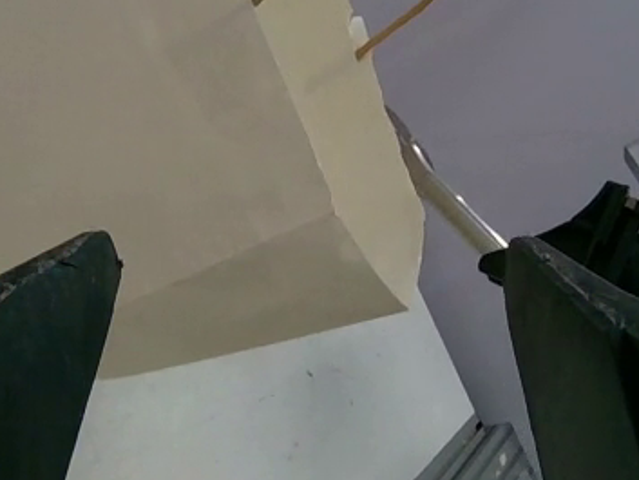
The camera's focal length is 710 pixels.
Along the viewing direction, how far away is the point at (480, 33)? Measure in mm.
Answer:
872
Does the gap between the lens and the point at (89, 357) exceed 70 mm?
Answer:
Yes
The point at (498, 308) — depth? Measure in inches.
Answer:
37
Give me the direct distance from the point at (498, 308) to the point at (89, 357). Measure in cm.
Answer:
85
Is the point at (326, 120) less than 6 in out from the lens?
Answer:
No
